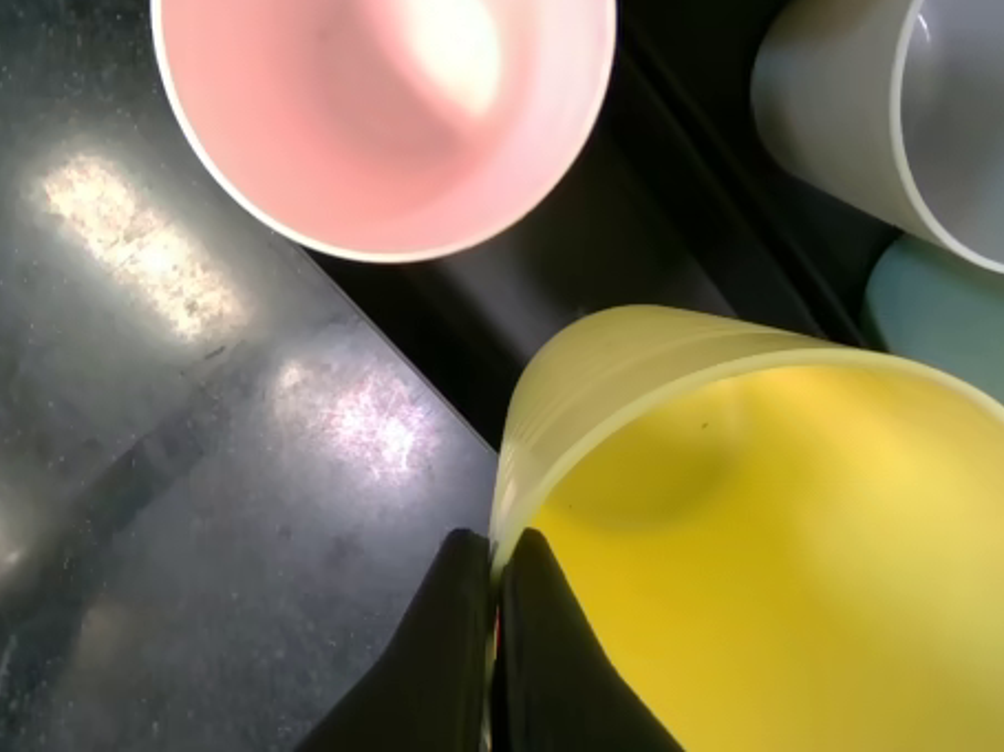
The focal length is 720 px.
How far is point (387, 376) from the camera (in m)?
0.227
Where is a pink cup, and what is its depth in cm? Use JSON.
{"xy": [385, 80], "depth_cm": 19.7}
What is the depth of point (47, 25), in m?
0.192
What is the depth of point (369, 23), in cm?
19.3
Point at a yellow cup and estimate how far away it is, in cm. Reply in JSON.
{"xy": [806, 512], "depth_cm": 14.0}
